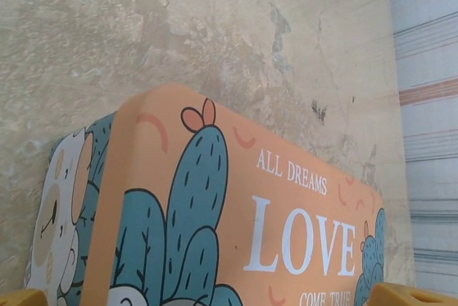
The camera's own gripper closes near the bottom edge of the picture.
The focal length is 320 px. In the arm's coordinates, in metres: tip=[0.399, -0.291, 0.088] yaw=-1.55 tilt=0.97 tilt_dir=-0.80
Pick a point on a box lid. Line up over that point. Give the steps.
Box lid: at (271, 235)
Going straight down, the gripper lands at: (209, 304)
Offset right in the picture ≈ 0.030 m
Offset up in the picture ≈ 0.019 m
Picture right, in the arm's axes = (cos(yaw), sin(yaw)) = (cos(-1.55), sin(-1.55)) = (0.021, -1.000)
Picture up, in the arm's axes = (-sin(yaw), cos(yaw)) = (1.000, 0.021)
Move = offset right × picture right + offset up × picture up = 0.030 × (0.021, -1.000) + 0.019 × (1.000, 0.021) = (0.020, -0.030) m
Goal = tip + move = (0.399, -0.291) + (0.020, -0.030) = (0.419, -0.321) m
Length of the move = √(0.020² + (-0.030)²) = 0.036 m
Already lined up (within 0.02 m)? 0.036 ≥ 0.02, so no
